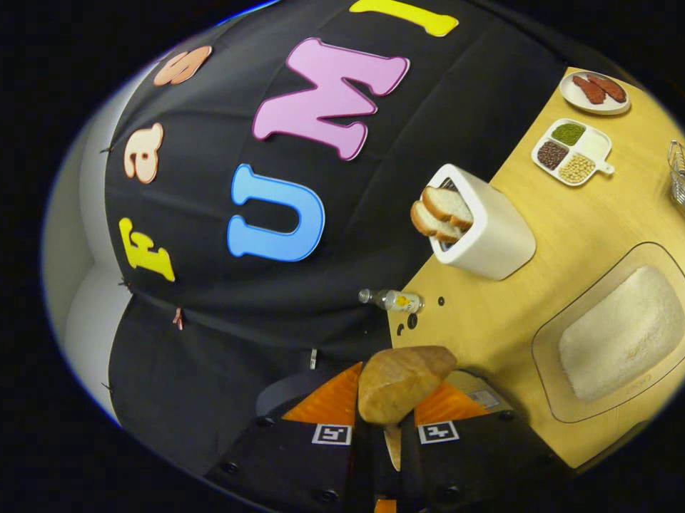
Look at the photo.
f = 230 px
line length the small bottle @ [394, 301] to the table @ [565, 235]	473 millimeters
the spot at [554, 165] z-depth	258 millimeters
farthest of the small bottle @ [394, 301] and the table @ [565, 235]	the small bottle
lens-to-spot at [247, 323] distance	1042 millimeters
